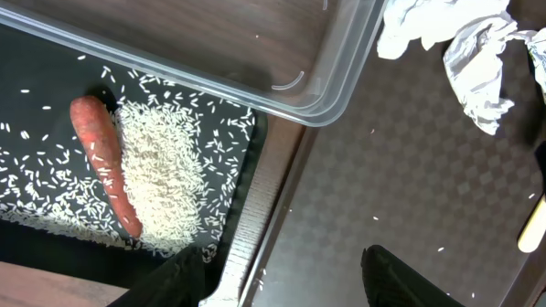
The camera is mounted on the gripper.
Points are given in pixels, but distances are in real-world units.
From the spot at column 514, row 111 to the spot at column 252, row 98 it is 27.0 centimetres.
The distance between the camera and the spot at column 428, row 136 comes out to 27.9 centimetres.
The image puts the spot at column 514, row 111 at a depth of 27.9 centimetres.
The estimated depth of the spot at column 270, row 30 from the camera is 25.3 centimetres.
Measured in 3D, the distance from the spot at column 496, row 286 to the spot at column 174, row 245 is 34.9 centimetres.
